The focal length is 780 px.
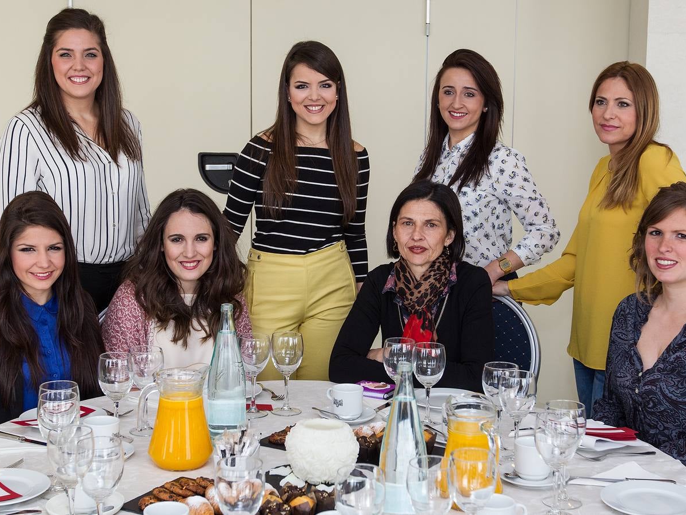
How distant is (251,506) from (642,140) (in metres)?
1.78

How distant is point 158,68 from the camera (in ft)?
12.8

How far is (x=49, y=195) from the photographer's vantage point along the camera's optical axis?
2177mm

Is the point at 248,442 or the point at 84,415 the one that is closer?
the point at 248,442

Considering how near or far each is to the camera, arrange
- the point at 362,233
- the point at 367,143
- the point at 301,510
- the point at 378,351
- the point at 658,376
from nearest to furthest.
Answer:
the point at 301,510 → the point at 658,376 → the point at 378,351 → the point at 362,233 → the point at 367,143

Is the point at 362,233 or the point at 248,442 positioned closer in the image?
the point at 248,442

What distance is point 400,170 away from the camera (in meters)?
4.09

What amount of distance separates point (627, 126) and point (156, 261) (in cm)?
148

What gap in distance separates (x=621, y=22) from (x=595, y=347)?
221cm

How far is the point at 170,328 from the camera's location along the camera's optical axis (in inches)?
86.2

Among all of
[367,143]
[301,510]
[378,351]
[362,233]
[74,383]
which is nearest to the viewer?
[301,510]

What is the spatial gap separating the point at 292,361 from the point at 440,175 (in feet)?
3.79

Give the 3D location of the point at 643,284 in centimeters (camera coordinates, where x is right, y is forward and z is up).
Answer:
(77, 197, -7)

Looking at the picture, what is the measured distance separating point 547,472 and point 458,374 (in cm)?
68

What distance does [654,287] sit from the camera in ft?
6.46

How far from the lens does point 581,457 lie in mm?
1448

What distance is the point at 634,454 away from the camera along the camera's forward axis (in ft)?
4.85

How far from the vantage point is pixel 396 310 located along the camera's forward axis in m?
2.32

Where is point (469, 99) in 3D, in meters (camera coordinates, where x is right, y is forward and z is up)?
(0.42, 2.59, 0.53)

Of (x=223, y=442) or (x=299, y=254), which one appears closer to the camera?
(x=223, y=442)

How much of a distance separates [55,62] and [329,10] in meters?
1.93

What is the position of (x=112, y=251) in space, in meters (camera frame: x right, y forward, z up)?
(-0.72, 2.47, 0.02)

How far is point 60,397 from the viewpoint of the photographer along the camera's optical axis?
4.61 feet
